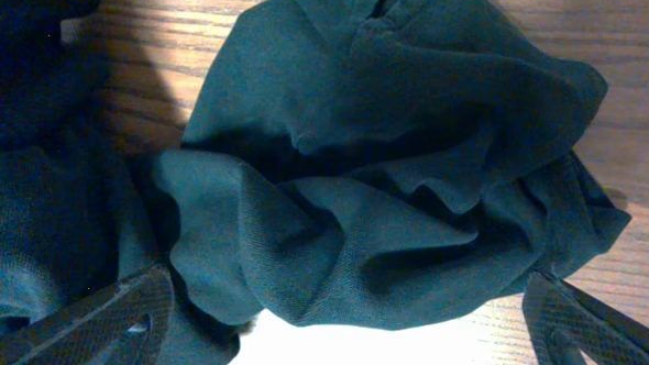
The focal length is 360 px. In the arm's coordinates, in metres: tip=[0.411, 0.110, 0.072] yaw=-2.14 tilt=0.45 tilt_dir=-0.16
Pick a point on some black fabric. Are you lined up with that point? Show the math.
Black fabric: pixel (367, 195)
Spot straight below the gripper: (366, 260)
Gap right in the image ≈ -0.001 m
Gap up in the image ≈ 0.023 m
Image right, in the arm's axes = (cos(yaw), sin(yaw)) = (cos(-2.14), sin(-2.14)) = (-0.539, -0.842)
Image up, in the arm's axes = (-sin(yaw), cos(yaw)) = (0.842, -0.539)
Move = gap right × image right + gap up × image up = -0.001 × (-0.539, -0.842) + 0.023 × (0.842, -0.539) = (0.020, -0.012) m
Target = tip + move = (0.411, 0.110) + (0.020, -0.012) = (0.431, 0.098) m
Distance to move = √(0.020² + (-0.012)²) = 0.023 m
Lined up (within 0.02 m)? 0.023 ≥ 0.02, so no
